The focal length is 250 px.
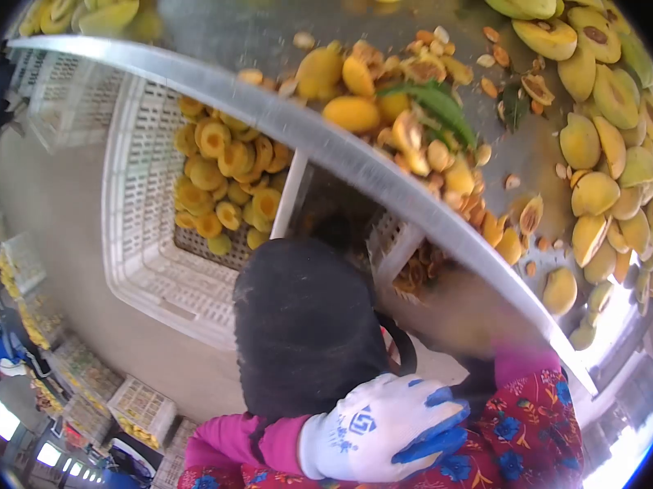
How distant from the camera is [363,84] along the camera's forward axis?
136 mm

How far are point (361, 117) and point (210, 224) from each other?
546mm

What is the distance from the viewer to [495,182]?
0.571 ft

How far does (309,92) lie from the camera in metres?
0.152

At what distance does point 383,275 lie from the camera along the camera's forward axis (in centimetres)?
35.5

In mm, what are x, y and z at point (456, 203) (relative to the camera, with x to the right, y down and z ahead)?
(88, -28, 152)

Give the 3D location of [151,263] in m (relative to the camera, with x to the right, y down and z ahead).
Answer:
(-0.446, 0.048, 0.526)

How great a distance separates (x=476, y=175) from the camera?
0.168 meters

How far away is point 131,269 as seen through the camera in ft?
1.464

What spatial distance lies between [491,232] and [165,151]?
603 millimetres

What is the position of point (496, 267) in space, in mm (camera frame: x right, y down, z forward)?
(118, 15, 144)

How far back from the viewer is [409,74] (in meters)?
0.142

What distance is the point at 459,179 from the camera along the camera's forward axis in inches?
5.93

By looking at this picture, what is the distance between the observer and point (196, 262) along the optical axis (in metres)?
0.611
